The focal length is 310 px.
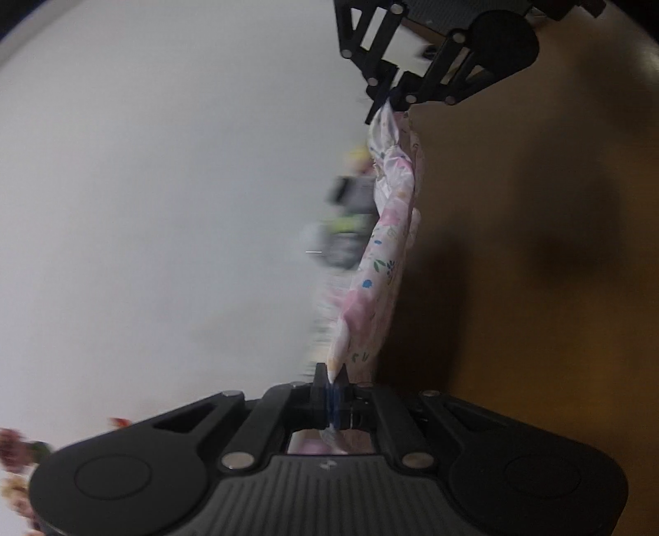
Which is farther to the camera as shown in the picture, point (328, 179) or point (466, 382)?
point (328, 179)

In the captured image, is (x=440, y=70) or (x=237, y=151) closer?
(x=440, y=70)

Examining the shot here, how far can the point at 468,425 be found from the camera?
3.00 inches

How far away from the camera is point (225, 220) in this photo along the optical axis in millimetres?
679

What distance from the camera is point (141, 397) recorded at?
548 mm

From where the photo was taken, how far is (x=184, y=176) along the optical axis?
0.655m

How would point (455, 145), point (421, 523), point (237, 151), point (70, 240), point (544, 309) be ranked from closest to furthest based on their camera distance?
point (421, 523), point (544, 309), point (455, 145), point (70, 240), point (237, 151)

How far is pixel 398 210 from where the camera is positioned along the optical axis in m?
0.156

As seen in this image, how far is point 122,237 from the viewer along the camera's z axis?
0.582 m

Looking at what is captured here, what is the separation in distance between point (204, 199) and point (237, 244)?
0.142 metres

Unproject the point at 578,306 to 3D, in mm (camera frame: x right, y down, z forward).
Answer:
(179, 8, 165)

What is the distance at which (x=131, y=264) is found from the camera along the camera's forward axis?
58.4cm

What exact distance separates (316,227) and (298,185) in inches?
6.53

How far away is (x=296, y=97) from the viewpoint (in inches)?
31.31

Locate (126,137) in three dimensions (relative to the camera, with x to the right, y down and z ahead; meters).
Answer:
(-0.547, -0.428, 0.604)

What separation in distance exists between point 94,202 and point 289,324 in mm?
583

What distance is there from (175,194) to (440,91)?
0.675m

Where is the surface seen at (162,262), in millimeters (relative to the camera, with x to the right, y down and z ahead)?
(-376, -74, 611)

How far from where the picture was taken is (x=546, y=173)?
225mm

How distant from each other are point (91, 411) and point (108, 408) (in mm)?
48

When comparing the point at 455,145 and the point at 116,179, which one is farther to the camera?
the point at 116,179

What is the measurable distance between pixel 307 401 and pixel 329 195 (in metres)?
0.743

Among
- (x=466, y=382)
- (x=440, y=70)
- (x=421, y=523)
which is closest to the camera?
(x=421, y=523)
